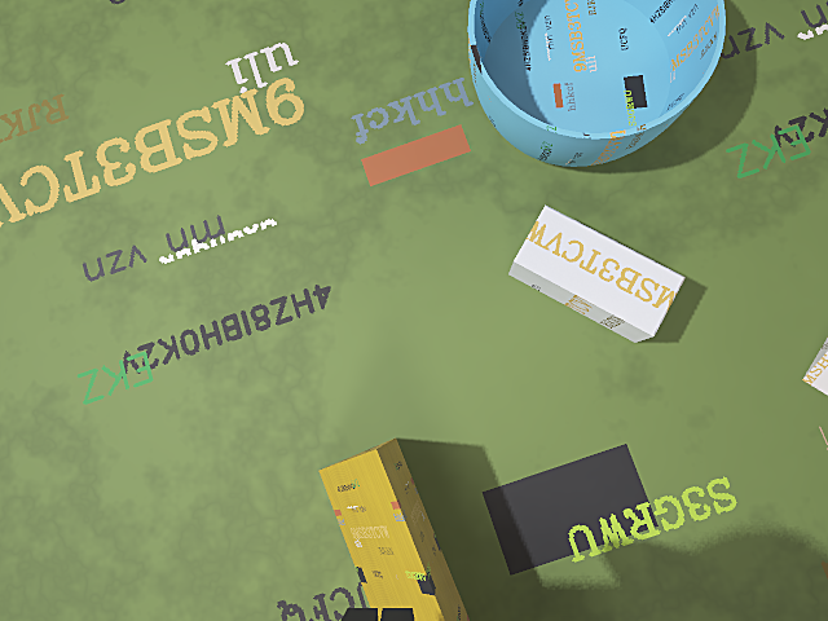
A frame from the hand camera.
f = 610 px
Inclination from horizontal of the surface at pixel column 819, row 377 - 24°
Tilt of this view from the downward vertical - 9°
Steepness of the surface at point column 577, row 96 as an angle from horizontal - 0°
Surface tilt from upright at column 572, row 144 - 1°
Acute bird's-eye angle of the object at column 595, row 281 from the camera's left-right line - 30°
